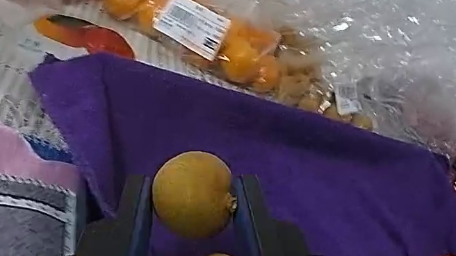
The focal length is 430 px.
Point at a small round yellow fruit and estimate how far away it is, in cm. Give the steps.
Location: (192, 198)
Opposite edges: (186, 152), (199, 238)
Span in pixels = sqrt((199 - 186)^2 + (238 - 152)^2) = 87 px
Physical span ≈ 2.5 cm
Distance from the camera = focal length * physical span / span in pixels = 430 * 2.5 / 87 = 12.4 cm
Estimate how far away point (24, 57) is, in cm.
26.3
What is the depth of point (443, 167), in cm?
38.3
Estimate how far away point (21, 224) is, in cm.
17.3
